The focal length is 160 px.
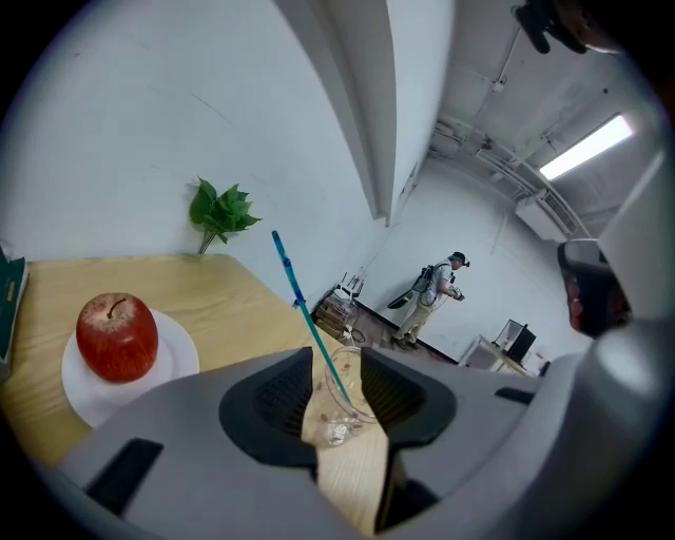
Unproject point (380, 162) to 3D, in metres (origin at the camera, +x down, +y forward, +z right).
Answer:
(-0.714, 0.926, 0.286)

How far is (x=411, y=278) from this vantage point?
2676 millimetres

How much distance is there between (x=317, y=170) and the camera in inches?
22.76

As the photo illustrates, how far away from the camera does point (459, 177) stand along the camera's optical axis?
2315mm

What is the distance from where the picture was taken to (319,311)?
1733 mm

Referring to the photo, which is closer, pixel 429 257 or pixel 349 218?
pixel 349 218

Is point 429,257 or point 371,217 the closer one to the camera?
point 371,217

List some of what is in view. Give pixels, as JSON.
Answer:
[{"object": "ceiling strip light", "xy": [587, 147]}]

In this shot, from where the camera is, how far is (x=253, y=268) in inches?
22.66

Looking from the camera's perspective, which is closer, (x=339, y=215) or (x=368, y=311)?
(x=339, y=215)

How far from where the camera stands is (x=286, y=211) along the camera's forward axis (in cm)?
56.7

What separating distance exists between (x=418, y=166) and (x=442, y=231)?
3.921 ft

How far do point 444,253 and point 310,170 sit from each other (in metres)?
2.784

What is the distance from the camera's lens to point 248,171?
0.344 metres

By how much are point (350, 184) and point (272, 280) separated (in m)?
0.714

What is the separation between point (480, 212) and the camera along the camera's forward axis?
7.392 ft

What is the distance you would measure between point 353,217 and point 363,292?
189.8cm

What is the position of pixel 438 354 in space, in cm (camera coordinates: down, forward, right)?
(166.0, 259.0, 196.8)
